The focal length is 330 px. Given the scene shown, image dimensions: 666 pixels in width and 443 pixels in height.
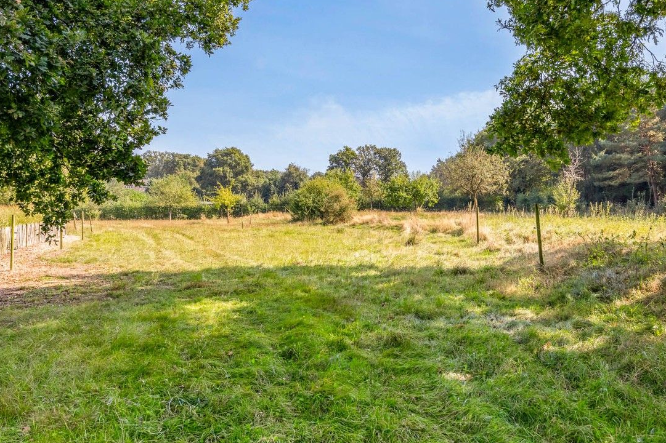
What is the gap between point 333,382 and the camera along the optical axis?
3.66 metres

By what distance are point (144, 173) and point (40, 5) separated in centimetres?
222

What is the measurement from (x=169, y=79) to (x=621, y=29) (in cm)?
764

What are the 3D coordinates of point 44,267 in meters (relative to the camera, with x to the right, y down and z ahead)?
(-9.23, 1.50, 12.38)

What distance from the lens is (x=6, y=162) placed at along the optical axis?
5677 millimetres

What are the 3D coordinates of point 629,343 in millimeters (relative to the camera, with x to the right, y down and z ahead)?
(3890, 1589, 3751)

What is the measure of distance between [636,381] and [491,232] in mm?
10215

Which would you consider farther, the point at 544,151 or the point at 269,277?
the point at 269,277

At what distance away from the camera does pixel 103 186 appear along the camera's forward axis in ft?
18.5

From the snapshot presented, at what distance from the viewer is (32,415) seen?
3383 millimetres

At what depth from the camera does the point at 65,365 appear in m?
4.37

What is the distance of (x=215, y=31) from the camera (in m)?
8.28

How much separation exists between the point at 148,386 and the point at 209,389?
0.67 metres

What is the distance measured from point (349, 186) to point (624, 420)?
3166cm

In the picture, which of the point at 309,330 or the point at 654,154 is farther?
the point at 654,154

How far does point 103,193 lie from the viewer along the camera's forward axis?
5.74 meters

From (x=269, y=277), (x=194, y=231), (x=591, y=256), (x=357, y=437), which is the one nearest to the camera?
(x=357, y=437)

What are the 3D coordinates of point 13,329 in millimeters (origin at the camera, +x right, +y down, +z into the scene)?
(-4860, 1670, 5972)

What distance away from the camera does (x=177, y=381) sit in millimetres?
3905

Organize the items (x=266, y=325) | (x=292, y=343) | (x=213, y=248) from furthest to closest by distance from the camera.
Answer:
(x=213, y=248), (x=266, y=325), (x=292, y=343)

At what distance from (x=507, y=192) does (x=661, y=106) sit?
32.6 m

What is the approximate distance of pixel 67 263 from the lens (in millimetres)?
13175

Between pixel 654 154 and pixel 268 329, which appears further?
pixel 654 154
